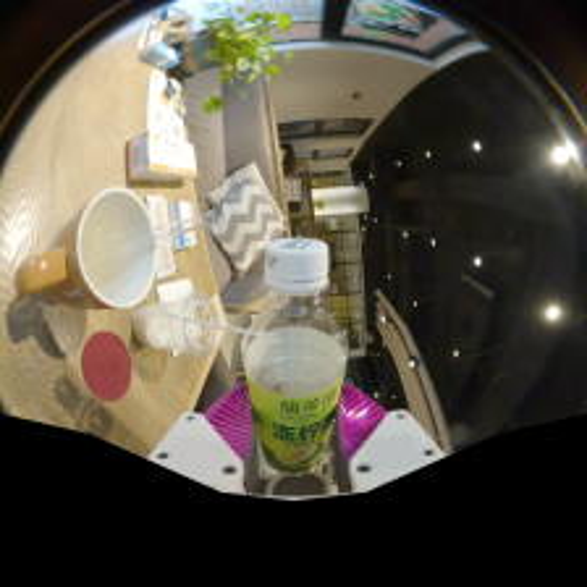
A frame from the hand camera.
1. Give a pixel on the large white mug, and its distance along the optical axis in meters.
column 116, row 247, 0.15m
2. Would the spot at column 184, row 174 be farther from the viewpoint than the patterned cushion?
nope
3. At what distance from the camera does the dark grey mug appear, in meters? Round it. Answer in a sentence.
I don't see a dark grey mug.
